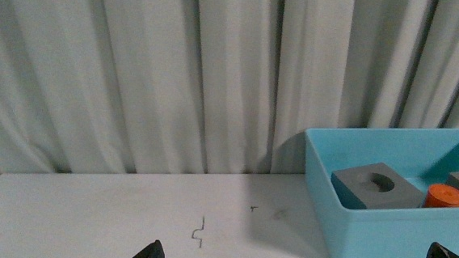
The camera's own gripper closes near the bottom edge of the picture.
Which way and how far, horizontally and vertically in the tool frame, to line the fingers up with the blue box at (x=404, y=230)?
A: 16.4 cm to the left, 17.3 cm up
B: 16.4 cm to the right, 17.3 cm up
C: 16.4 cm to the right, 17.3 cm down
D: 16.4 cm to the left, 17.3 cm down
C
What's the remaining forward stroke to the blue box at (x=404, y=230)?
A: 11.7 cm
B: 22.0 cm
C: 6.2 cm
B
